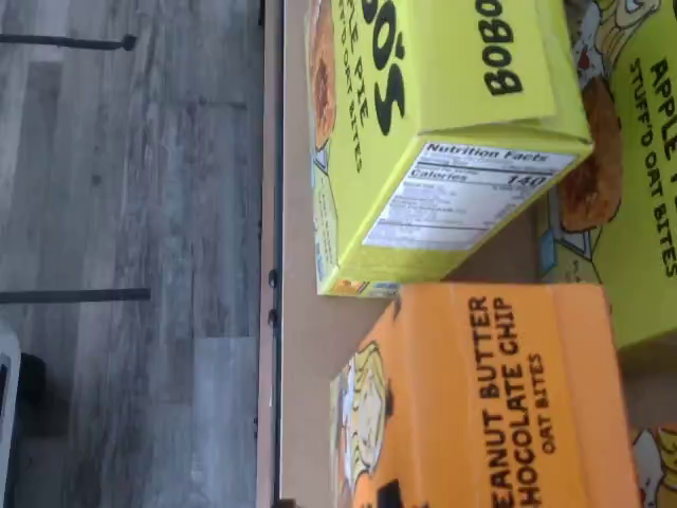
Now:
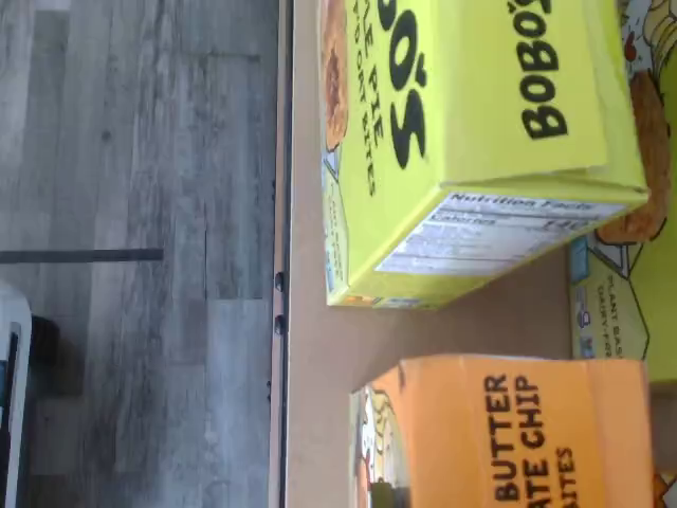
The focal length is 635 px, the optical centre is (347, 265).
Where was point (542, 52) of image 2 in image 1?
[499, 28]
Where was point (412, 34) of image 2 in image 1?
[391, 18]
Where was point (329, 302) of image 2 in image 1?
[320, 291]
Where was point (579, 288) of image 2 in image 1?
[548, 277]
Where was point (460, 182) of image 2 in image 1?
[435, 130]
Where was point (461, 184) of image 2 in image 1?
[436, 133]
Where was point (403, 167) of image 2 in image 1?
[386, 134]
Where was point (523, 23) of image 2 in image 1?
[483, 6]
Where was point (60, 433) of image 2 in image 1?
[44, 474]
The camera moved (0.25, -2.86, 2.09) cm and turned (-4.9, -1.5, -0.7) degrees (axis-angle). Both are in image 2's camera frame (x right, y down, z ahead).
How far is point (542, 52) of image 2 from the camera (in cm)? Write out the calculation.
Same point in image 1: (499, 28)
Lens distortion: small
With the camera's turn undone = (499, 28) rotated by (4.9, 1.5, 0.7) degrees = (526, -36)
Disparity in y = -36 − 52 = -88 px
Pixels from centre = -36 − 265 = -301 px
Depth = (focal length × move down − pixels from centre × move ahead) / disparity = (635 × (-2.86) − (-301) × 2.09) / (-88) = (-1816.1 − (-629.09)) / (-88) = -1187.01 / (-88) = 13.5 cm
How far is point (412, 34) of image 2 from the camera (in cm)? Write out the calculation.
Same point in image 1: (391, 18)
Lens distortion: small
With the camera's turn undone = (391, 18) rotated by (4.9, 1.5, 0.7) degrees = (413, -47)
Disparity in y = -47 − 34 = -81 px
Pixels from centre = -47 − 265 = -312 px
Depth = (focal length × move down − pixels from centre × move ahead) / disparity = (635 × (-2.86) − (-312) × 2.09) / (-81) = (-1816.1 − (-652.08)) / (-81) = -1164.02 / (-81) = 14.4 cm
